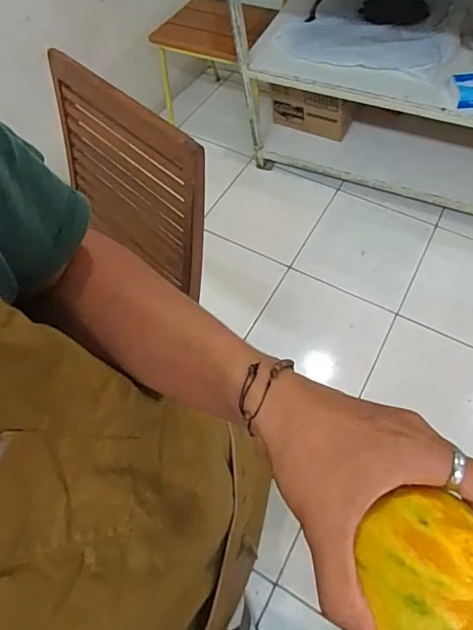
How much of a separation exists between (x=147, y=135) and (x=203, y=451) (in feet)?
1.77

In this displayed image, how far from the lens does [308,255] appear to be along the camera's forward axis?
1.66 metres

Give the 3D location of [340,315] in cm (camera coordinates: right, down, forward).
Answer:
(36.4, -1.1, 151.7)

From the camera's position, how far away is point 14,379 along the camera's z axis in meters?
0.23

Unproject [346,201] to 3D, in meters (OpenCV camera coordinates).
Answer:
(0.434, -0.451, 1.661)

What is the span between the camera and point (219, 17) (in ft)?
5.18

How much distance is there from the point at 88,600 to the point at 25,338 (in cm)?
15.1

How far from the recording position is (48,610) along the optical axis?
0.27 metres

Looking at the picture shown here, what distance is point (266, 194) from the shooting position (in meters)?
1.78

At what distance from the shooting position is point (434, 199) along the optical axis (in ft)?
4.94

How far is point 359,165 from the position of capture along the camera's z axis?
1.62m

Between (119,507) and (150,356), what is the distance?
97mm

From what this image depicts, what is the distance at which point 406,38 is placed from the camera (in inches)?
48.50

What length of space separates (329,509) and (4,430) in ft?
0.54

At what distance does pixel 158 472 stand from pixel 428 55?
1391mm

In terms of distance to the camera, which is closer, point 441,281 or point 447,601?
point 447,601

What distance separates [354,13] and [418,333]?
3.710 feet

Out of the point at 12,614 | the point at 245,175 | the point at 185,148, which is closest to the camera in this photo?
the point at 12,614

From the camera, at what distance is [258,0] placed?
5.455ft

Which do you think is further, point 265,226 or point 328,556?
point 265,226

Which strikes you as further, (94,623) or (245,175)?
(245,175)

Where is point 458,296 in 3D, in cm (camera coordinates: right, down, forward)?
(76.4, -6.9, 145.7)

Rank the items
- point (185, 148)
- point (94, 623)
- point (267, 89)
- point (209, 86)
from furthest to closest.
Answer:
point (209, 86) → point (267, 89) → point (185, 148) → point (94, 623)
